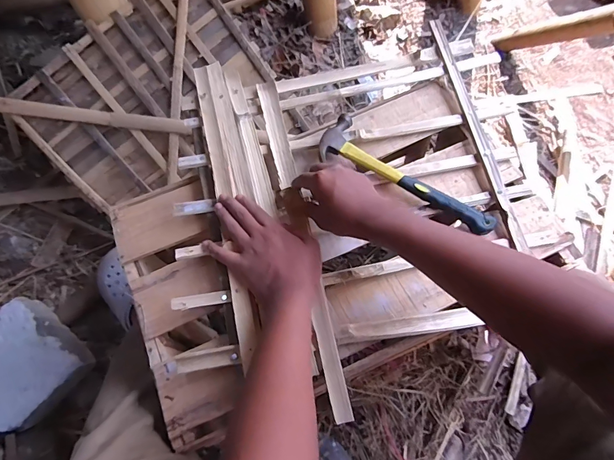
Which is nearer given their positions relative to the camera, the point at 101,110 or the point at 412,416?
the point at 412,416

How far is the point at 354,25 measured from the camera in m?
1.207

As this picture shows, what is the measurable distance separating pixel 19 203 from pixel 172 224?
2.075 feet

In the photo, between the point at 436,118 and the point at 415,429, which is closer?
the point at 436,118

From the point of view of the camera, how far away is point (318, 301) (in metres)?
0.491

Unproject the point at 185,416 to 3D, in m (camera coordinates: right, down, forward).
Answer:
(-0.147, 0.225, 0.460)

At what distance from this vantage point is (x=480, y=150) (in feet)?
1.905

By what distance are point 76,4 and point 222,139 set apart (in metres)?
0.495

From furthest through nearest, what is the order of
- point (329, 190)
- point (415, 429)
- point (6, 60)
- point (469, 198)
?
point (6, 60)
point (415, 429)
point (469, 198)
point (329, 190)

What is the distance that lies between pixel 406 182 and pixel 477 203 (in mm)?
105

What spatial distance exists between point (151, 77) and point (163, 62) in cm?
4.4

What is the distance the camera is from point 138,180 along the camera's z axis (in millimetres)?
876

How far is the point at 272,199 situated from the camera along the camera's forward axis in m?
0.559

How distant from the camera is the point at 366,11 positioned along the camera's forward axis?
120.3 cm

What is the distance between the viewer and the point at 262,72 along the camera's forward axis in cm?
87.8

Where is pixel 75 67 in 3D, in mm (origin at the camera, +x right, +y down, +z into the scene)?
(-503, -354, 825)

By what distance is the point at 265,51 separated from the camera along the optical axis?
1144 millimetres

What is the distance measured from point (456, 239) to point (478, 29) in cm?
111.1

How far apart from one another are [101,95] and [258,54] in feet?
1.162

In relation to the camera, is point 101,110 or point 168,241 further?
point 101,110

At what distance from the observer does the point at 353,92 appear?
2.111ft

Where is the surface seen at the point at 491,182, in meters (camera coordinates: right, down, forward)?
(0.267, -0.069, 0.562)

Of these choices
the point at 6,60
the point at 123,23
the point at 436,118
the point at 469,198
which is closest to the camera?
the point at 469,198
